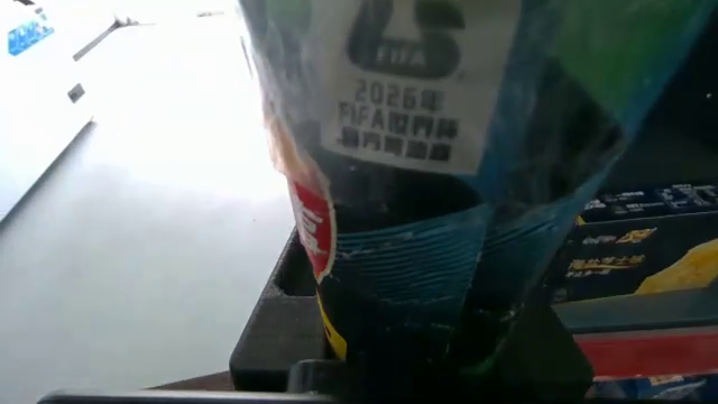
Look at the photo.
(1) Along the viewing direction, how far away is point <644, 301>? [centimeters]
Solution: 30.2 cm
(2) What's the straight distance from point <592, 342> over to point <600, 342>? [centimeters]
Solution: 0.7 cm
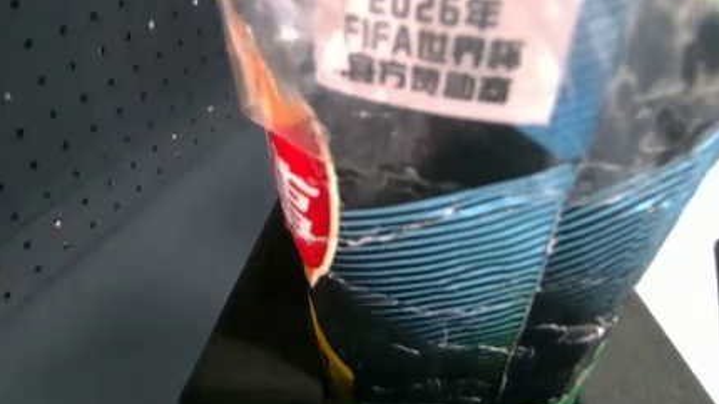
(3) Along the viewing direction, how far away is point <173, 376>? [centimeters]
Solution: 34.0 cm
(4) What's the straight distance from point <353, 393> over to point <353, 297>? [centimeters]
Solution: 1.7 cm
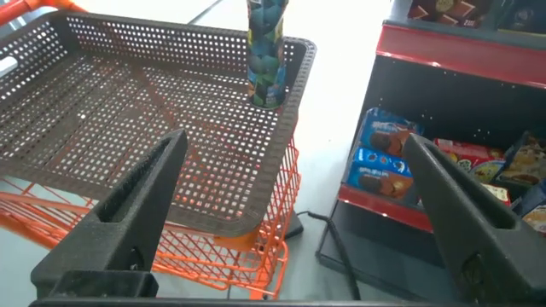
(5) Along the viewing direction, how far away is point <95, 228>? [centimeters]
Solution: 7.8 cm
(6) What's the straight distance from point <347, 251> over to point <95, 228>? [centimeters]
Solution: 100.9 cm
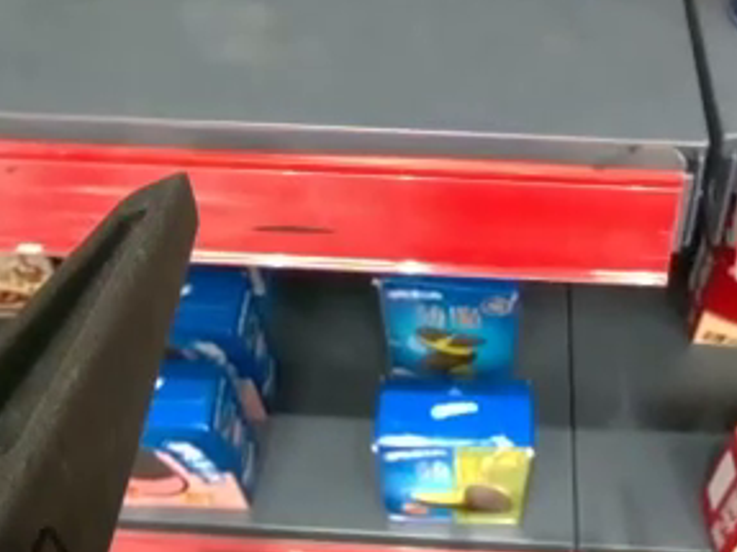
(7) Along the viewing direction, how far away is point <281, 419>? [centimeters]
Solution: 66.3 cm
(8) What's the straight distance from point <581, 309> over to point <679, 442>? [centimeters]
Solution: 13.7 cm
